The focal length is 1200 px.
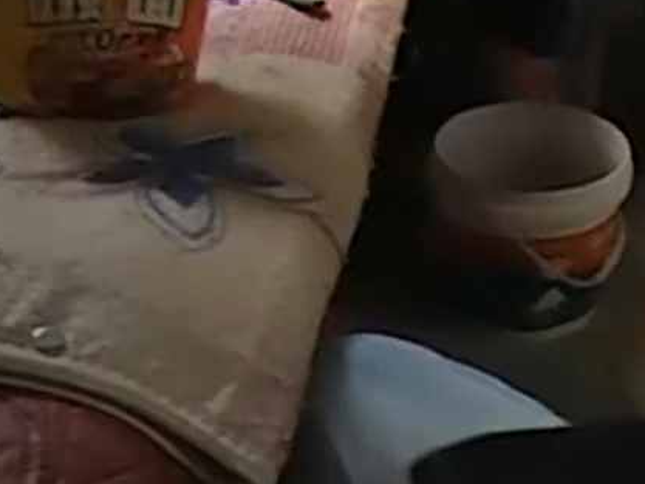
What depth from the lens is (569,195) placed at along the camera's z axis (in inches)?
46.82

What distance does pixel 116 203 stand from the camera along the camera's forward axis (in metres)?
0.51

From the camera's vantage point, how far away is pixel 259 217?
0.53 m

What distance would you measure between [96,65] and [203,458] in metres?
0.25

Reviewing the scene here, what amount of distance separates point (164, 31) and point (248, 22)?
0.15 m

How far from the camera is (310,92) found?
2.204 feet

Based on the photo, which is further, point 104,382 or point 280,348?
point 280,348

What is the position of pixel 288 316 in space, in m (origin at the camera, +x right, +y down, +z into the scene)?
(-0.014, 0.030, 0.484)

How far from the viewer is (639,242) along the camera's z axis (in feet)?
4.37

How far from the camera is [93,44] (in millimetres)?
597

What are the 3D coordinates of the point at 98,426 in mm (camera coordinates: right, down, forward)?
(-78, 64, 414)

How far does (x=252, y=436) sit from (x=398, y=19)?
1.454 ft

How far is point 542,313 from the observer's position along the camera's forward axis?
126.6 centimetres

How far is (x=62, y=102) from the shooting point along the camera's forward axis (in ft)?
1.99

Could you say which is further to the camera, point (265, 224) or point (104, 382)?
point (265, 224)

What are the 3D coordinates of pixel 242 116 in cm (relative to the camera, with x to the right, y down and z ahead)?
(-4.1, -6.3, 62.0)

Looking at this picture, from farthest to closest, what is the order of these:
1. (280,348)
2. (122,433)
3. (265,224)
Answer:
(265,224) > (280,348) > (122,433)

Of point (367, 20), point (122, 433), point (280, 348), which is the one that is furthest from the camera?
point (367, 20)

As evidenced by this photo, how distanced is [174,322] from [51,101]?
20.0cm

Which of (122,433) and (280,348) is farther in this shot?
(280,348)

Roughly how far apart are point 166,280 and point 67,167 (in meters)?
0.12

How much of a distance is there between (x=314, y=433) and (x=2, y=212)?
0.521 ft

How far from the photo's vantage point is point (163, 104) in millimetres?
627
